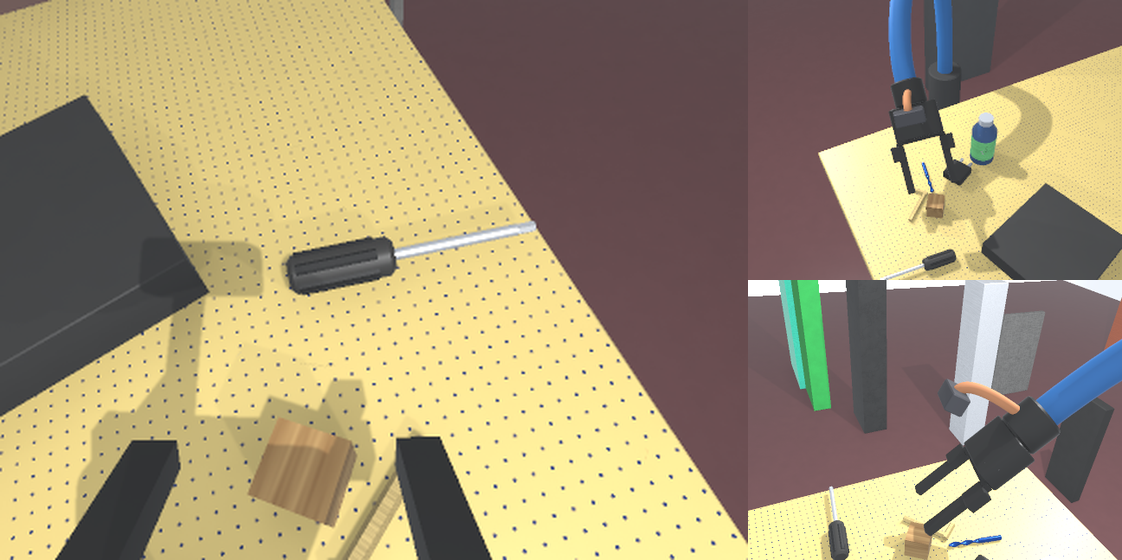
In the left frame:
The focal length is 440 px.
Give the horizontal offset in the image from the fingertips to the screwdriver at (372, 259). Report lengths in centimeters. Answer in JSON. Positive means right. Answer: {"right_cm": 3.9}
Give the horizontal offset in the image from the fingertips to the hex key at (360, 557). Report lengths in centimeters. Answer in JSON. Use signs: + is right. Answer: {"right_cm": 2.6}
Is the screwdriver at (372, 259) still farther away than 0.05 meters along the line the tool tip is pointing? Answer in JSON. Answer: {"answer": true}
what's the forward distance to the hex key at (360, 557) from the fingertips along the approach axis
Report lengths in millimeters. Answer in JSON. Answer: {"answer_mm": 17}
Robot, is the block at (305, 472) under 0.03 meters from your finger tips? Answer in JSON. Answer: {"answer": false}
